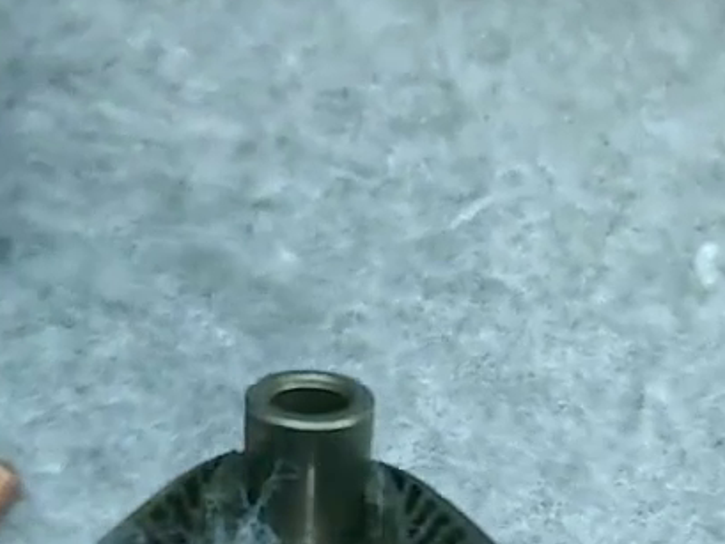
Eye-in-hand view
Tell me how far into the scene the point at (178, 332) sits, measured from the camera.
0.171 m.

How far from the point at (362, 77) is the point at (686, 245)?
Roughly 0.080 m.

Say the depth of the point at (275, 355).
Its depth is about 0.171 m.

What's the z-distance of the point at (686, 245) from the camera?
0.177 m or so.

